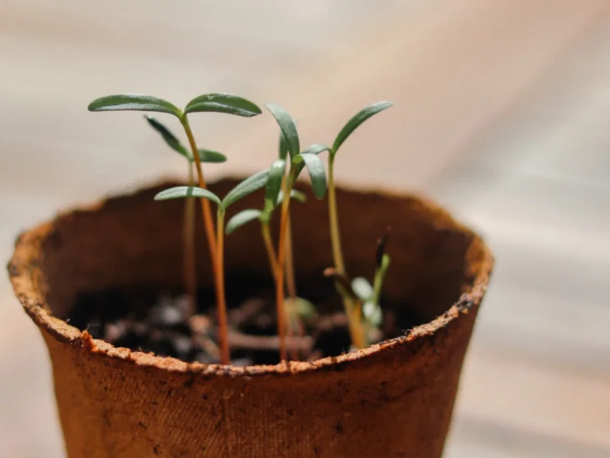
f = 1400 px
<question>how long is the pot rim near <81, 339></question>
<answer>Approx. 7.6cm.</answer>
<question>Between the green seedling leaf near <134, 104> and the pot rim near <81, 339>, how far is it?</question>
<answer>Approx. 4.1cm.</answer>
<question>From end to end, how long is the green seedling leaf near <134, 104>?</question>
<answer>Approx. 1.5cm.</answer>
